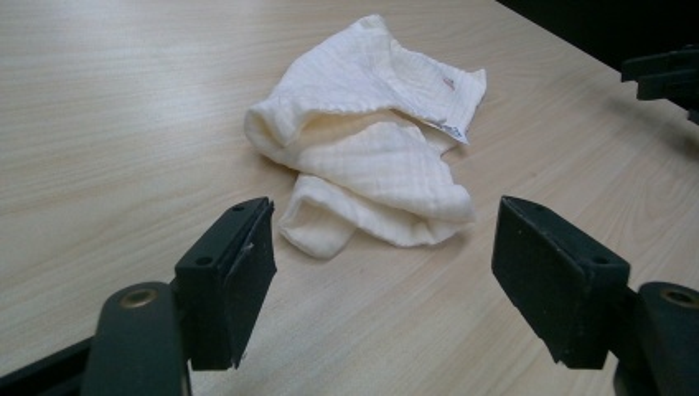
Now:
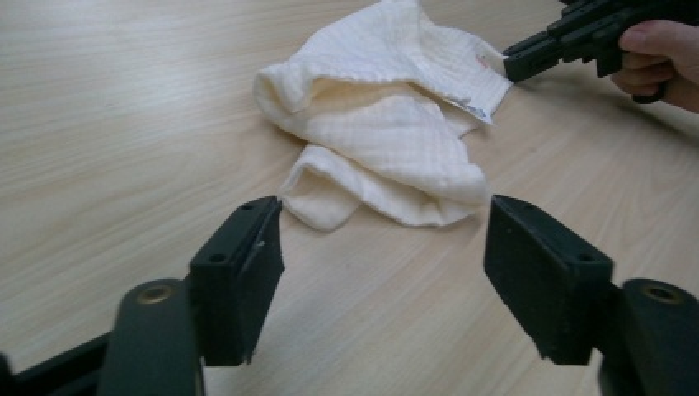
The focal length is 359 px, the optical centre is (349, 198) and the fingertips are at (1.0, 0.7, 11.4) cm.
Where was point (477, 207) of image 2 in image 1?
[464, 224]
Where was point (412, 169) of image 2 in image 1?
[403, 193]
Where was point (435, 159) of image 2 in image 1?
[422, 182]
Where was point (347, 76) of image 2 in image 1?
[335, 109]
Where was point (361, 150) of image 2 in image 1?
[353, 178]
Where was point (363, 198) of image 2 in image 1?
[359, 224]
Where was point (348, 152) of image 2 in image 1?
[341, 181]
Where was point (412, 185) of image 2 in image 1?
[404, 208]
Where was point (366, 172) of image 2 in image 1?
[359, 198]
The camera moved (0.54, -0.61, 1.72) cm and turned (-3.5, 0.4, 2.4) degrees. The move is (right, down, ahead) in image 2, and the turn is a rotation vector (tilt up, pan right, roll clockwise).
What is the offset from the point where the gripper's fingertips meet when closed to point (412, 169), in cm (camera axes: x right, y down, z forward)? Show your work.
In image 1: (403, 193)
Lens distortion: too large to triangulate
Depth ≈ 17.0 cm
Right of the camera = (x - centre x) × depth / focal length = (412 - 349) × 17.0 / 359 = 3.0 cm
Down from the camera = (y - centre y) × depth / focal length = (169 - 198) × 17.0 / 359 = -1.4 cm
Offset = (right, down, depth) - fingertips = (3.0, -1.4, 17.0) - (1.0, 0.7, 11.4) = (2.0, -2.1, 5.6) cm
Would the fingertips close on that exact spot? no
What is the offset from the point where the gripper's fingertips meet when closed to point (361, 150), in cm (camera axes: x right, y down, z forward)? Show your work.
In image 1: (353, 178)
Lens distortion: too large to triangulate
Depth ≈ 17.2 cm
Right of the camera = (x - centre x) × depth / focal length = (361 - 349) × 17.2 / 359 = 0.6 cm
Down from the camera = (y - centre y) × depth / focal length = (150 - 198) × 17.2 / 359 = -2.3 cm
Offset = (right, down, depth) - fingertips = (0.6, -2.3, 17.2) - (1.0, 0.7, 11.4) = (-0.4, -3.0, 5.8) cm
Would the fingertips close on that exact spot? no
